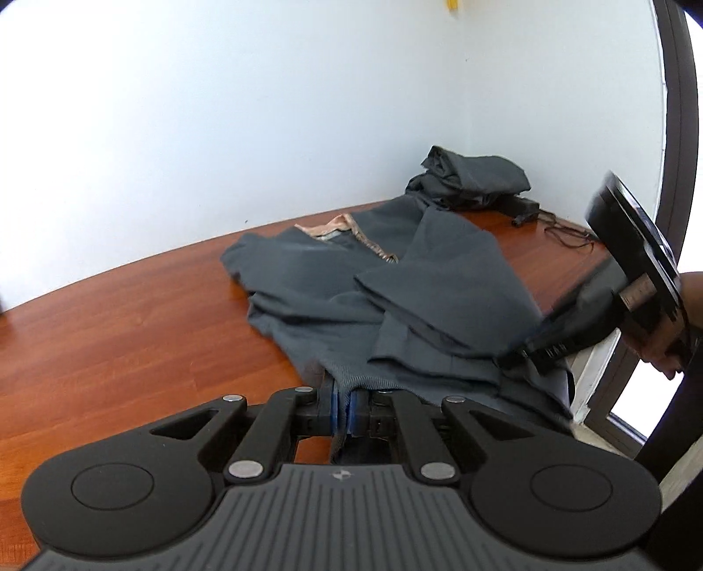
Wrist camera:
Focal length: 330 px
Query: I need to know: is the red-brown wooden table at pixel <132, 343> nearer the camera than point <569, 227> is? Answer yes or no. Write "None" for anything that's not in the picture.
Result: Yes
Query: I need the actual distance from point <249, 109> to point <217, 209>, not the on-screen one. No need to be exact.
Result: Just about 0.27 meters.
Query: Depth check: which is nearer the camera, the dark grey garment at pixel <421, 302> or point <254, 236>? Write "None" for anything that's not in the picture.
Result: Looks like the dark grey garment at pixel <421, 302>.
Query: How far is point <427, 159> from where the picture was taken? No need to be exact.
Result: That's 0.88 meters.
